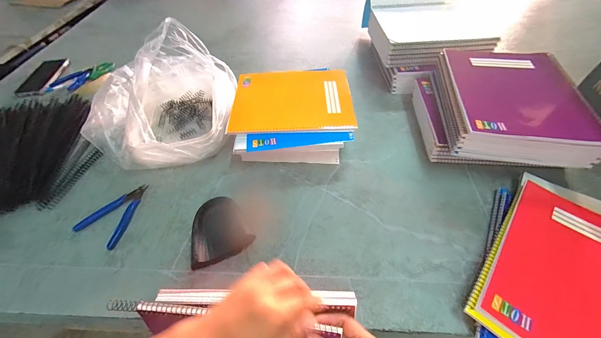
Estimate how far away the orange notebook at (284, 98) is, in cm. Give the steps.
Opposite edges: (232, 105), (352, 100)
True size parallel to the image plane: about 26.2 cm
Apparent size = sqrt((352 - 232)^2 + (105 - 100)^2) = 120 px
Focal length: about 250 px
Distance = focal length * true size / apparent size = 250 * 26.2 / 120 = 54.6 cm
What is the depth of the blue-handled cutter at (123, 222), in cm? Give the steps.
Opposite edges: (73, 231), (146, 185)
True size parallel to the image plane: about 15.4 cm
Apparent size = sqrt((146 - 73)^2 + (231 - 185)^2) = 86 px
Distance = focal length * true size / apparent size = 250 * 15.4 / 86 = 44.8 cm
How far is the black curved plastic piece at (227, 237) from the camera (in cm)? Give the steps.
Opposite edges: (218, 196), (218, 262)
True size parallel to the image plane: about 10.8 cm
Apparent size = 262 - 196 = 66 px
Distance = focal length * true size / apparent size = 250 * 10.8 / 66 = 40.9 cm
